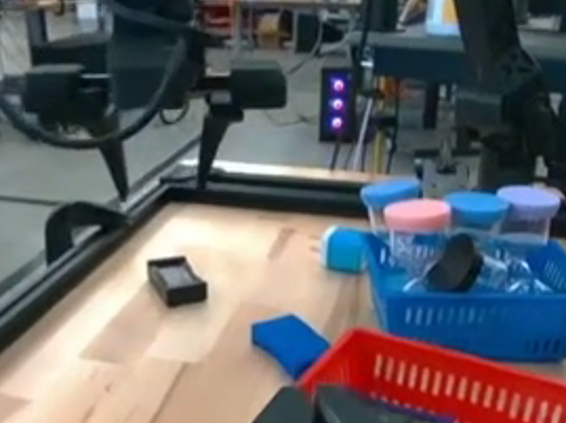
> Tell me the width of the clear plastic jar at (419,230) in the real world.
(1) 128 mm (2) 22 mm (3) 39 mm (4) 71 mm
3
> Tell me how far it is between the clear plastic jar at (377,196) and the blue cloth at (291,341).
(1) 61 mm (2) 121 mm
2
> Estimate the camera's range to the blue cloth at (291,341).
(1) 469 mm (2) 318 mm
1
